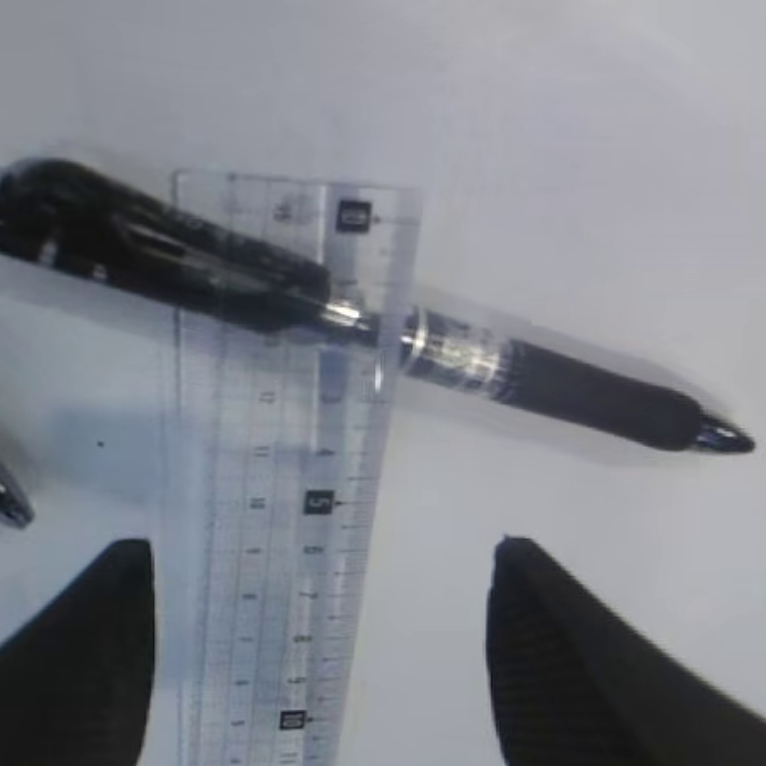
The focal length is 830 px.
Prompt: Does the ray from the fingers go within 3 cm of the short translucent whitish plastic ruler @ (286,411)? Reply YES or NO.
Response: YES.

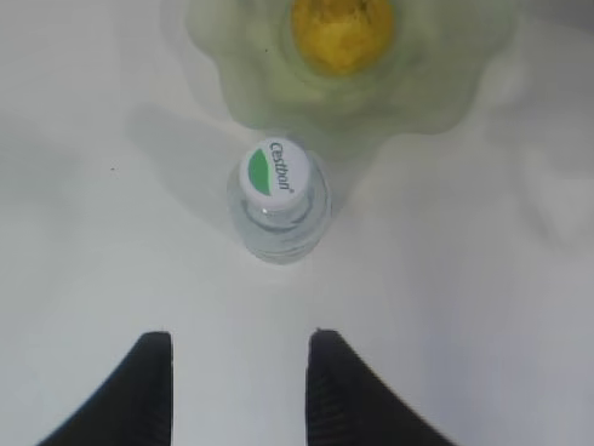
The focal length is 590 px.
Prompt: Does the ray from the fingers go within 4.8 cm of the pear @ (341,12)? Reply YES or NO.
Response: NO.

